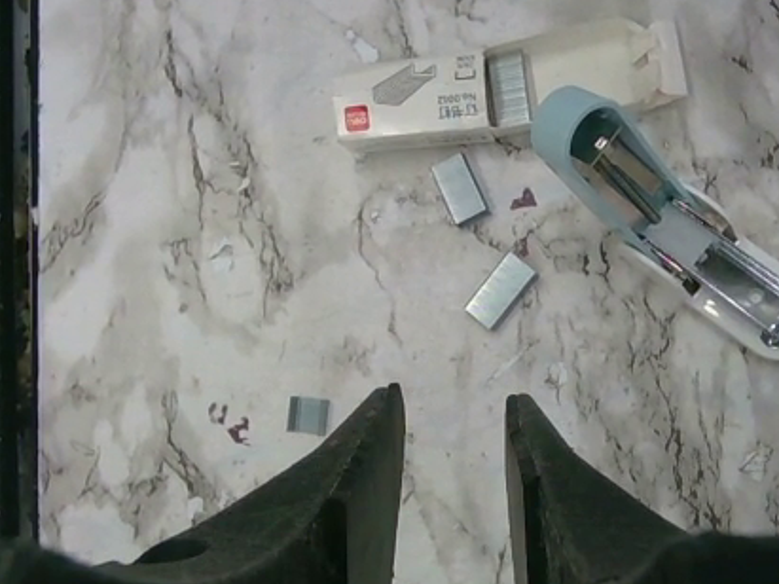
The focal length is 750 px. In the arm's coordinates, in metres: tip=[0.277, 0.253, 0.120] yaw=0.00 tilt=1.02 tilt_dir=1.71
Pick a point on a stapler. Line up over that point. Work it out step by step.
Stapler: pixel (677, 234)
Going straight down, the gripper lands at: (534, 414)
Offset right in the picture ≈ 0.049 m
Offset up in the picture ≈ 0.054 m
Picture right, in the arm's axes = (cos(yaw), sin(yaw)) = (cos(0.00), sin(0.00)) = (1.000, 0.000)
Picture up, in the arm's axes = (-sin(yaw), cos(yaw)) = (0.000, 1.000)
Move = offset right * picture right + offset up * picture up = 0.049 * (1.000, 0.000) + 0.054 * (0.000, 1.000) = (0.049, 0.054) m
New position = tip + move = (0.277, 0.253) + (0.049, 0.054) = (0.326, 0.307) m
Length of the move = sqrt(0.049^2 + 0.054^2) = 0.073 m
Lined up before the move (within 0.02 m)? 0.073 >= 0.02, so no
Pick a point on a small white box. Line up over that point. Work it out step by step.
Small white box: pixel (476, 95)
Going straight down, the gripper lands at: (534, 414)
Offset right in the picture ≈ -0.014 m
Offset up in the picture ≈ 0.106 m
Picture right, in the arm's axes = (cos(yaw), sin(yaw)) = (cos(0.00), sin(0.00)) = (1.000, 0.000)
Picture up, in the arm's axes = (-sin(yaw), cos(yaw)) = (0.000, 1.000)
Move = offset right * picture right + offset up * picture up = -0.014 * (1.000, 0.000) + 0.106 * (0.000, 1.000) = (-0.014, 0.106) m
New position = tip + move = (0.277, 0.253) + (-0.014, 0.106) = (0.263, 0.359) m
Length of the move = sqrt((-0.014)^2 + 0.106^2) = 0.107 m
Lined up before the move (within 0.02 m)? 0.107 >= 0.02, so no
